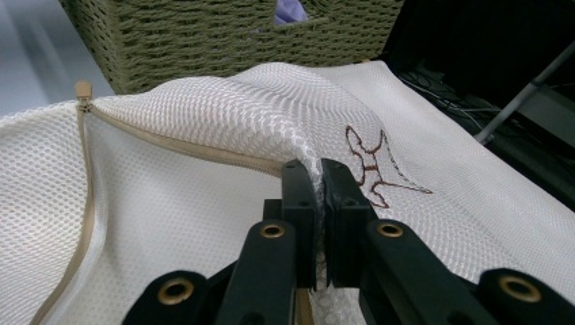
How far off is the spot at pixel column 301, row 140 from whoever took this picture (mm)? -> I'd say 111 millimetres.
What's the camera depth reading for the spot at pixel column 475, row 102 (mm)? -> Depth: 1838 millimetres.
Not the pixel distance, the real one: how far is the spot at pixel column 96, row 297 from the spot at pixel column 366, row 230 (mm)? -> Roughly 178 millimetres.
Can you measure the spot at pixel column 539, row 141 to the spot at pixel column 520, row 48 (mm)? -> ~519 millimetres
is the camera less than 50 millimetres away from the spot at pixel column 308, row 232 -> no
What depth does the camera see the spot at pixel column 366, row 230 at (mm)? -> Close to 69 millimetres.
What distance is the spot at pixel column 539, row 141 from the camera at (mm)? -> That's 1604 millimetres.
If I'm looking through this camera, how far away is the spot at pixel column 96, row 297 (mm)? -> Roughly 172 millimetres from the viewpoint.
